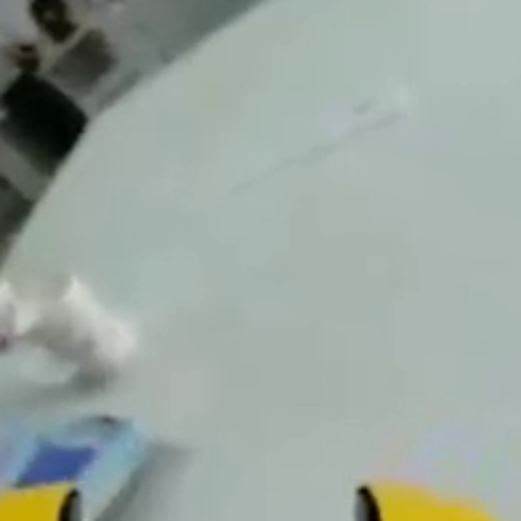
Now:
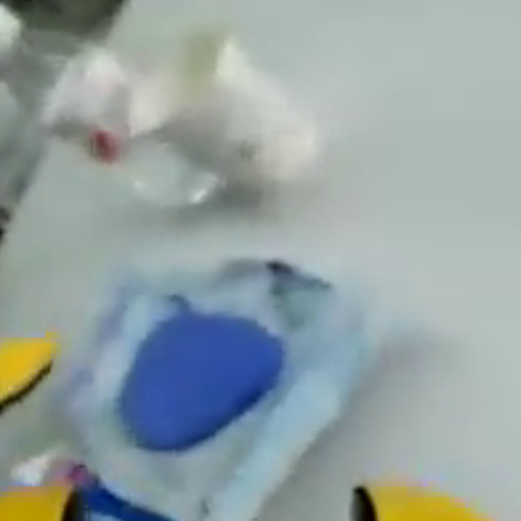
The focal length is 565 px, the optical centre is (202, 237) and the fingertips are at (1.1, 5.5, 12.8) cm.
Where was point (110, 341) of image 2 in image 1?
[0, 470]
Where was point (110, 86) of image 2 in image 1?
[3, 303]
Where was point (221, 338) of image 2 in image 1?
[72, 468]
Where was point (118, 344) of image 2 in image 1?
[5, 471]
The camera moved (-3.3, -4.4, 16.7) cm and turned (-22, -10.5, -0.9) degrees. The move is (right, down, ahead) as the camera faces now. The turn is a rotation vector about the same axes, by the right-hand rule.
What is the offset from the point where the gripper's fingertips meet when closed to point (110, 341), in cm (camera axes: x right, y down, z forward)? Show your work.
Match in image 1: (0, 470)
Lens distortion: too large to triangulate
Depth by eye ≈ 32.5 cm
Right of the camera ≈ -5.4 cm
Down from the camera ≈ 6.1 cm
Offset = (right, down, depth) - fingertips = (-5.4, 6.1, 32.5) - (1.1, 5.5, 12.8) = (-6.5, 0.6, 19.7) cm
Would the fingertips close on that exact spot? no
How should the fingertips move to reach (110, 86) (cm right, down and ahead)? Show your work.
Match in image 1: (3, 303)
Lens distortion: small
Corrected for the turn = (3, 303) rotated by (22, 10.5, 0.9) degrees = (111, 81)
Shift in y = 81 - 86 = -5 px, too small to triangulate
Depth by eye ≈ 31.0 cm
Right of the camera ≈ -5.3 cm
Down from the camera ≈ -8.6 cm
Offset = (right, down, depth) - fingertips = (-5.3, -8.6, 31.0) - (1.1, 5.5, 12.8) = (-6.4, -14.1, 18.2) cm
Would the fingertips close on that exact spot? no
